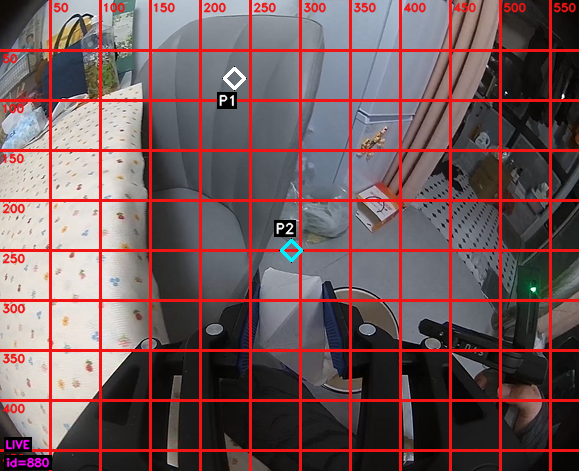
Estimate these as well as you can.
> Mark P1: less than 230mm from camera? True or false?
false
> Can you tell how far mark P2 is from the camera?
approx. 1009mm
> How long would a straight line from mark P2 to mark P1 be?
approx. 772mm
